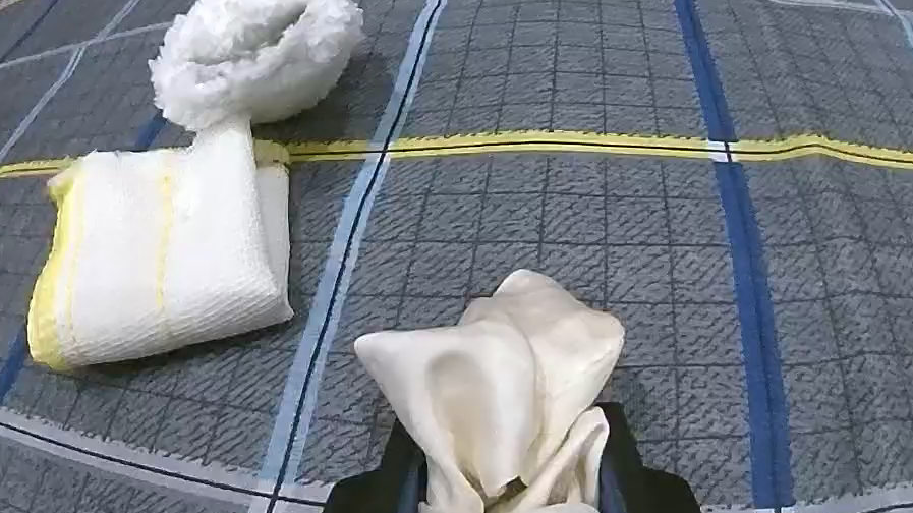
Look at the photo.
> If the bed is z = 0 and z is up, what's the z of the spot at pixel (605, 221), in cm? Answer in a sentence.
It's 0.0 centimeters up.
